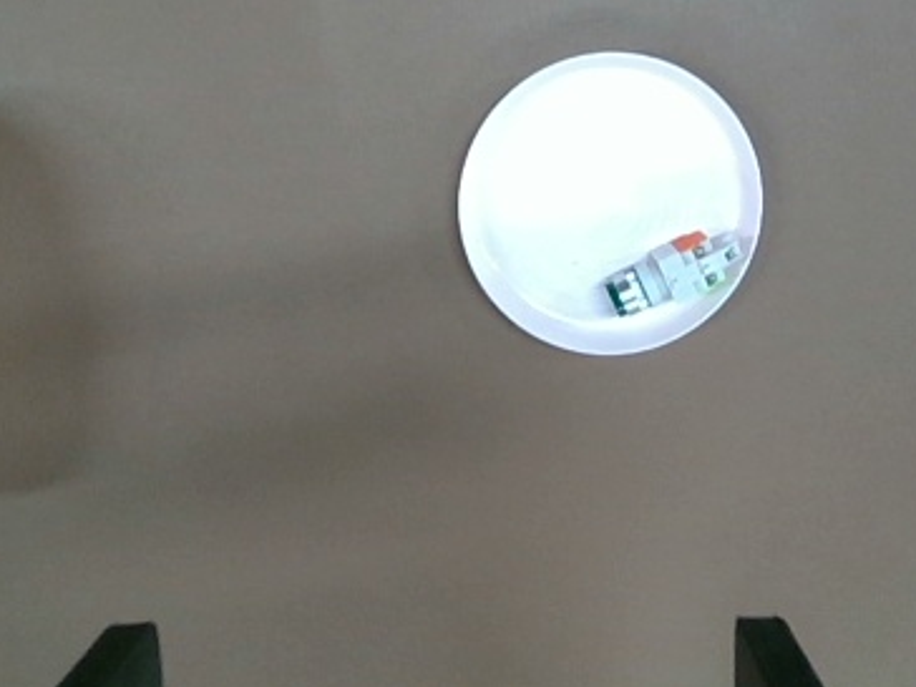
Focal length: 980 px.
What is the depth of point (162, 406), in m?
0.636
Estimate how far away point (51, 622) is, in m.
0.667
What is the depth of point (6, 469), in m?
0.645
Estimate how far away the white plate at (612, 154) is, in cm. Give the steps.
True size ≈ 18.5 cm
Opposite edges: (459, 203), (761, 203)
Size in the image = 761 - 459 = 302 px
Distance = focal length · true size / size in the image = 980 · 18.5 / 302 = 60.0 cm
